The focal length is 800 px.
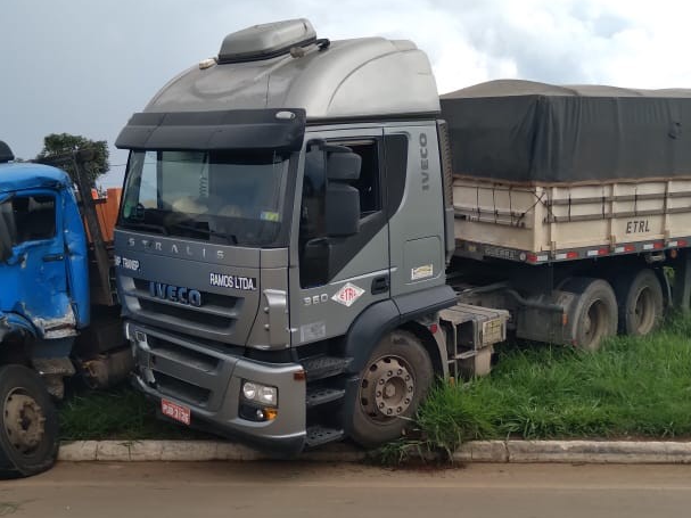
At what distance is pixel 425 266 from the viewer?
255 inches

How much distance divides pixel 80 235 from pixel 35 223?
0.40 metres

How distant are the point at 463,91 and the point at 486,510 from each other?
18.2 ft

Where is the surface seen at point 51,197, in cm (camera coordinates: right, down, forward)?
(-245, -51, 656)

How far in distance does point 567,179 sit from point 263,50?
3.39m

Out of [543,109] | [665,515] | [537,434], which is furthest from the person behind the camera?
[543,109]

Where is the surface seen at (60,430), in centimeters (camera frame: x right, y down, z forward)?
(-236, 143, 655)

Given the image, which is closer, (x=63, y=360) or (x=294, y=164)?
(x=294, y=164)

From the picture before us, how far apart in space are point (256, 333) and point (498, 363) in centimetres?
337

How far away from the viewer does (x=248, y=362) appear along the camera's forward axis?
5.53 meters

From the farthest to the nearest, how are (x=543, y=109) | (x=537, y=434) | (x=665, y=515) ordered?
(x=543, y=109) → (x=537, y=434) → (x=665, y=515)

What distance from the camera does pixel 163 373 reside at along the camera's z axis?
6.15 metres

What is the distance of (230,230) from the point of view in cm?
556

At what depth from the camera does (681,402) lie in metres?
6.81

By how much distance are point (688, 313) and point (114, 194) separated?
6.88m

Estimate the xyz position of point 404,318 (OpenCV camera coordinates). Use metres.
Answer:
(0.46, 0.46, 6.22)

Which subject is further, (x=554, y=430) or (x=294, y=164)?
(x=554, y=430)

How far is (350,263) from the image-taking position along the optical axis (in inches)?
230

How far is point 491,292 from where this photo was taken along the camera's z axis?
27.5 feet

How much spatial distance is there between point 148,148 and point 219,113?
0.69 meters

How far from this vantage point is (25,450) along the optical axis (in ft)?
19.4

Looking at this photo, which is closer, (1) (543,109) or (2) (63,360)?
(2) (63,360)

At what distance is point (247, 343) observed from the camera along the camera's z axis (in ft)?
18.0
